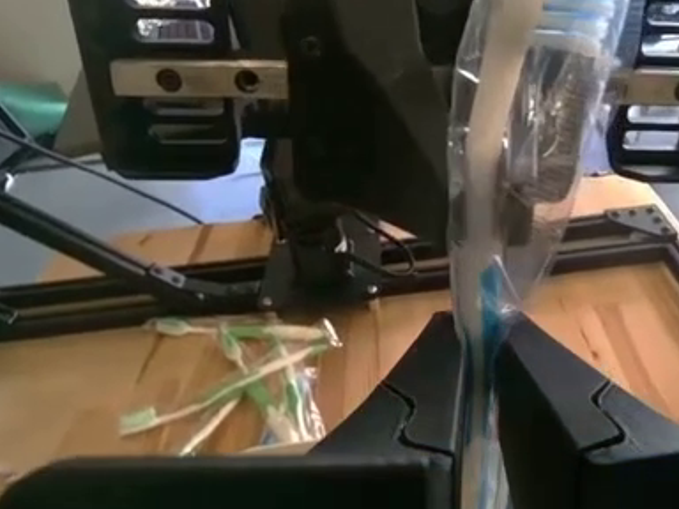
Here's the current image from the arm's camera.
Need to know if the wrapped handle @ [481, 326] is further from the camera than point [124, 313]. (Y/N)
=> N
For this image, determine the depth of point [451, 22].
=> About 14.2 cm
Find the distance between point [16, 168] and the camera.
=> About 312.4 cm
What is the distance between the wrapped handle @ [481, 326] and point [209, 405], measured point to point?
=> About 46.1 cm
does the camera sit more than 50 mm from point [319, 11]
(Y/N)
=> Y
